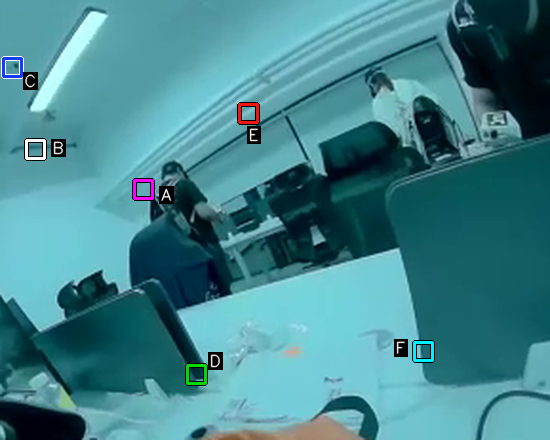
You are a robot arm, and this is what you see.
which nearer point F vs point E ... point F
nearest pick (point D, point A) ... point D
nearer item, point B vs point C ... point C
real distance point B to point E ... 2.68 metres
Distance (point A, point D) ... 3.61 metres
